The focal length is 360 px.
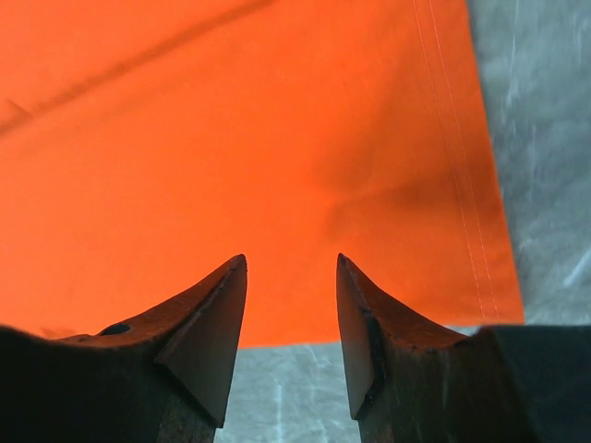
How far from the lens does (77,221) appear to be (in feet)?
0.806

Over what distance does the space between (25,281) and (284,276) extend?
22.7 cm

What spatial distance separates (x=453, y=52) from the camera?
0.146 meters

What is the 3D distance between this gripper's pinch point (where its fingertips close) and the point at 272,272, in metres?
0.069

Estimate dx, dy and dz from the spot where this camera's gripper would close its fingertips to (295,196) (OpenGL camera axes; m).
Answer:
(0.001, 0.031, -0.042)

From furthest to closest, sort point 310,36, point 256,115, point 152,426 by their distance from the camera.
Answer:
point 256,115 > point 310,36 > point 152,426

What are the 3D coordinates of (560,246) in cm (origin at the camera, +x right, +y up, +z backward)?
(11.8, -1.2, -16.5)

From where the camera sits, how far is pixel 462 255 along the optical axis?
17.9cm

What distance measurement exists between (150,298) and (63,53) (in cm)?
16.0

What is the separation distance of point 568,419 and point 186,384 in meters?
0.067

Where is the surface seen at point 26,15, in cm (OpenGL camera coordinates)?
(-14.6, 10.8, -19.0)

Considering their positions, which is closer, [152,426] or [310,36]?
[152,426]

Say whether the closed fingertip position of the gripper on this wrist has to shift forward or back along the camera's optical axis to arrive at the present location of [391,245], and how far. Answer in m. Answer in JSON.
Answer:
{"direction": "forward", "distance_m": 0.039}

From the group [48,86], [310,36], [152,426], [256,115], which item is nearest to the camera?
[152,426]

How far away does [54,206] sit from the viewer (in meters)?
0.245

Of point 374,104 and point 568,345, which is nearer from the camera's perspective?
point 568,345

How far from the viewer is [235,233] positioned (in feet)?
0.696

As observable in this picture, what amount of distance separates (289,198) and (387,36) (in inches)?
3.50

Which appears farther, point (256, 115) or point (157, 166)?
point (157, 166)

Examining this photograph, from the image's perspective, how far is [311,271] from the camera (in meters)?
0.208

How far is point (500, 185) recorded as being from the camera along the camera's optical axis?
6.36 inches

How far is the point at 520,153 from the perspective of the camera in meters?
0.154

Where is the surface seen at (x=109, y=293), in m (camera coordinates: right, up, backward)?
(-0.143, -0.054, -0.267)

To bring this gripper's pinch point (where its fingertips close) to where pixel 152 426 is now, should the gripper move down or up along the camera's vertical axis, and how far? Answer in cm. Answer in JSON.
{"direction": "down", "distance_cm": 1.9}

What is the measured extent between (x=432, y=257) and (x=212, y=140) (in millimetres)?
129

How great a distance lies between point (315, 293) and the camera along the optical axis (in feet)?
0.700

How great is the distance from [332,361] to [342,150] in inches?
5.32
